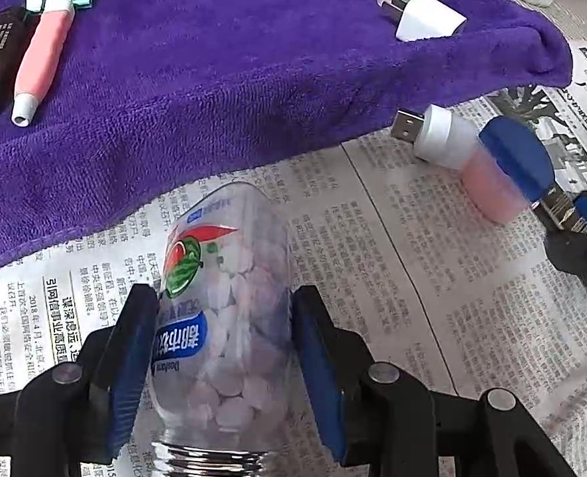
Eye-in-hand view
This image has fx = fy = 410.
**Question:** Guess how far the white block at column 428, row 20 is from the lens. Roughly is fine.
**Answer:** Relative to the camera, the white block at column 428, row 20 sits at a depth of 7 in.

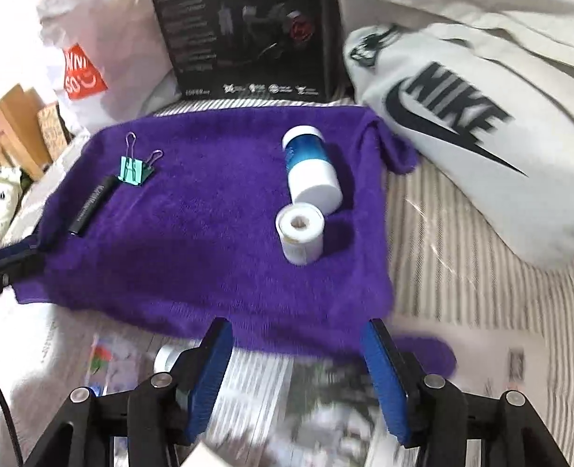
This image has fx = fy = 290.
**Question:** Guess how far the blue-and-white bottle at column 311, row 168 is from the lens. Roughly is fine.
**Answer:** Relative to the camera, the blue-and-white bottle at column 311, row 168 sits at a depth of 8 in.

